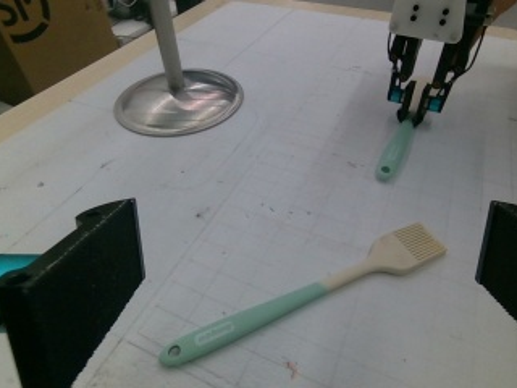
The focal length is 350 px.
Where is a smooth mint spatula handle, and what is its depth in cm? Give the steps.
Position in the image: (225, 330)
Edges: (160, 360), (325, 286)
Apparent size = sqrt((325 - 160)^2 + (360 - 286)^2) = 181 px
Real size ≈ 11.1 cm
Distance = focal length * real size / apparent size = 350 * 11.1 / 181 = 21.5 cm
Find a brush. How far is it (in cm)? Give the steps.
Position in the image: (406, 248)
Edges: (167, 346), (433, 238)
Apparent size = sqrt((433 - 167)^2 + (346 - 238)^2) = 287 px
Real size ≈ 19.7 cm
Distance = focal length * real size / apparent size = 350 * 19.7 / 287 = 24.0 cm
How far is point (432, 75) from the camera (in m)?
0.449
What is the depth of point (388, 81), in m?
0.437
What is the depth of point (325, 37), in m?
0.533
